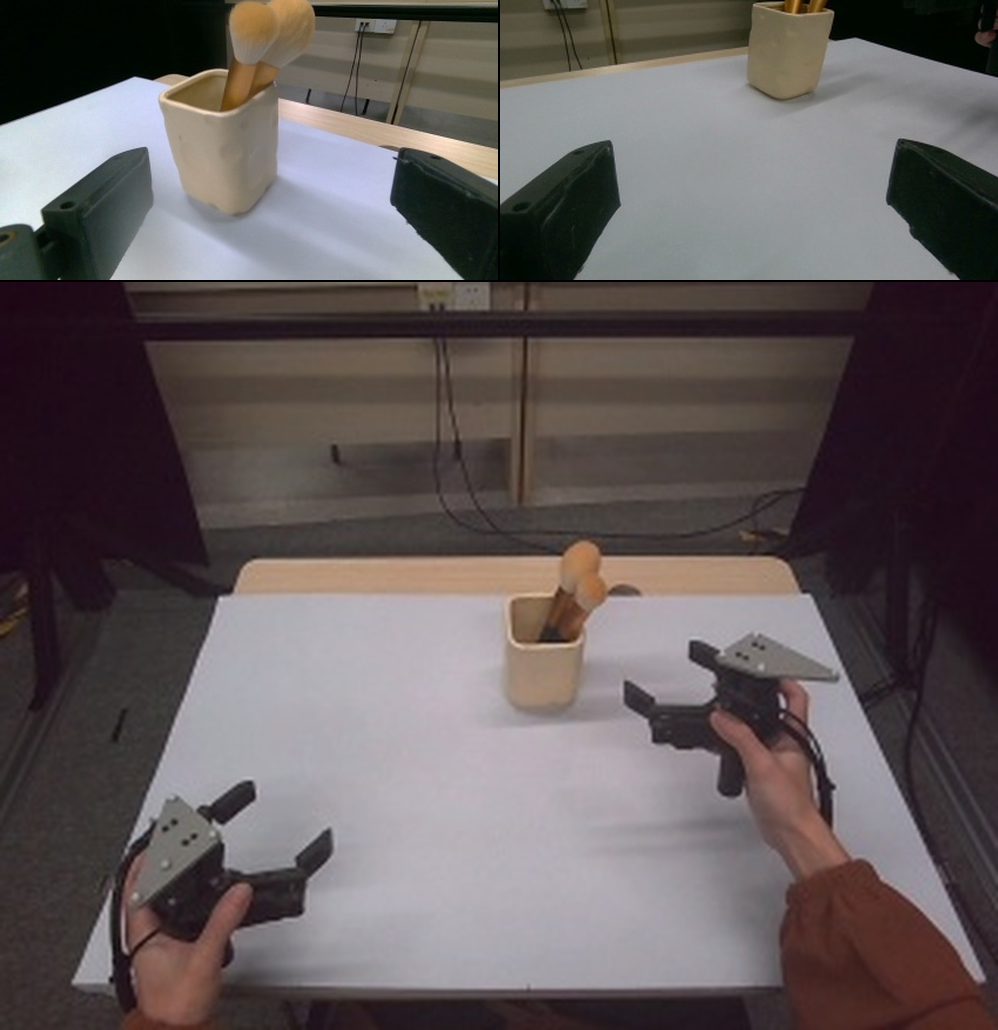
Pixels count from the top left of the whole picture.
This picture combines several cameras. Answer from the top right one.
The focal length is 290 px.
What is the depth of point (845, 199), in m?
0.23
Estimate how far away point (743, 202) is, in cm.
22.6
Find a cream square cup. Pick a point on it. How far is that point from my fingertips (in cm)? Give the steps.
Where the fingertips would meet: at (748, 151), depth ≈ 11.4 cm
Cream square cup: at (787, 49), depth ≈ 34.1 cm
Forward = object depth - fingertip depth = 34.1 - 11.4 = 22.7 cm
Right of the fingertips ≈ 6.6 cm
Down from the fingertips ≈ -10.5 cm
Straight-line distance = sqrt(forward^2 + right^2 + down^2) = sqrt(22.7^2 + 6.6^2 + (-10.5)^2) = 25.9 cm
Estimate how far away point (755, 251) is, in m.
0.19
